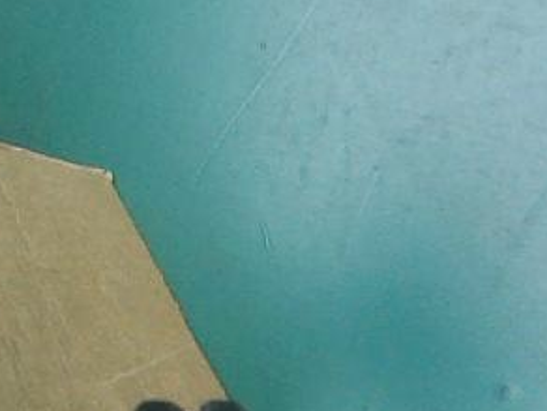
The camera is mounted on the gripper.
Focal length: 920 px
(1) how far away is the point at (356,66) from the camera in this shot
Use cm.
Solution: 26.6 cm
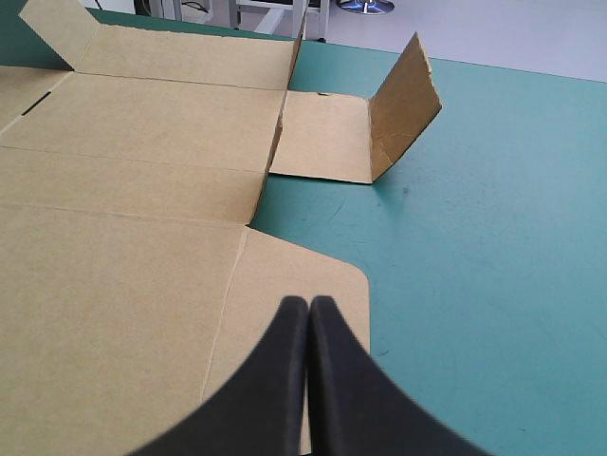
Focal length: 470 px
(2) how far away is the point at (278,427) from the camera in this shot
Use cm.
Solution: 6.6 cm
